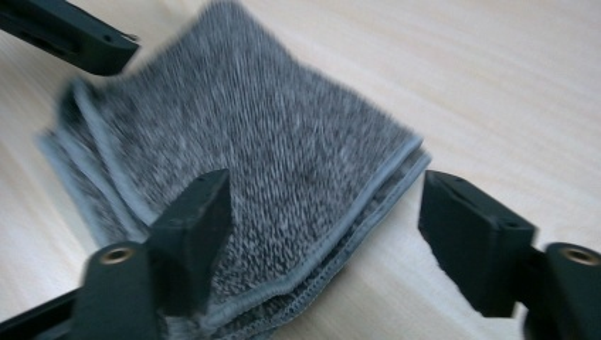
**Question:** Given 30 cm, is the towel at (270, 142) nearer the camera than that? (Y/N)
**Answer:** Y.

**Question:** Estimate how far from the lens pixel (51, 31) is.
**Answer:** About 12.2 cm.

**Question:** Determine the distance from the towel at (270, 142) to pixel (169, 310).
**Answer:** About 8.9 cm.

